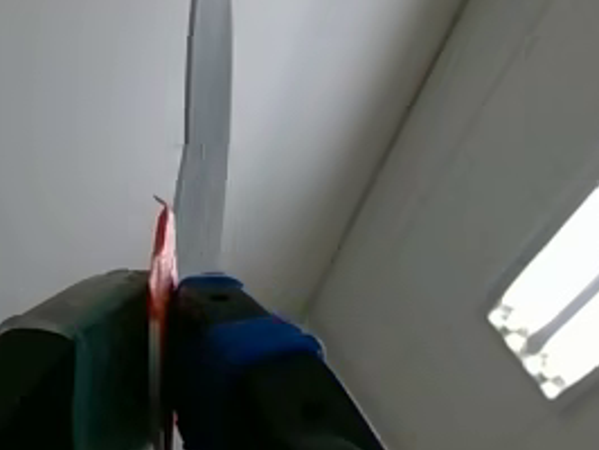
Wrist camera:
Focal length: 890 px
Operator: Which has the lower depth value, the point at 48,68 or the point at 446,257? Reply in plain English.
Robot: The point at 48,68 is nearer the lens.
Operator: Find the distance between the point at 120,68 and the camera. Use m. Reply in plain English.
Robot: I'd say 1.39 m.
Operator: How far from the point at 561,185 is the point at 521,12, in m? Reply in plain English.
Robot: About 0.31 m apart.
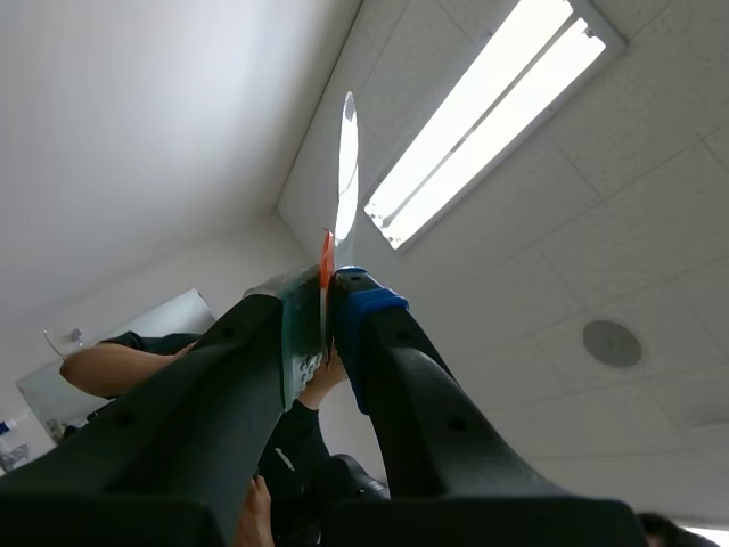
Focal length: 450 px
Operator: Which has the lower depth value, the point at 693,185 or the point at 710,414? Reply in plain English.
Robot: The point at 693,185 is nearer the lens.
Operator: Find the distance between the long strip light at 491,114 and the camera. Use m. Reply in plain English.
Robot: I'd say 1.24 m.
Operator: How far from the point at 251,52 is the long strip light at 491,114, in m? Reply in plain English.
Robot: About 0.75 m apart.
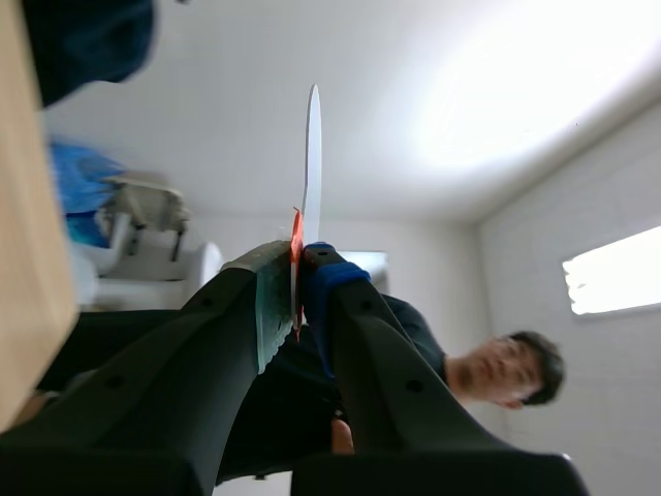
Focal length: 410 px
Operator: Which has the lower depth value, the point at 601,74 or the point at 421,256? Reply in plain English.
Robot: The point at 601,74 is nearer the lens.
Operator: Find the distance between the point at 401,239 and the camera. Use m. Reply in plain English.
Robot: I'd say 2.65 m.
Operator: How far from the point at 360,96 is the point at 622,228, in m? Reply in plain English.
Robot: About 1.10 m apart.
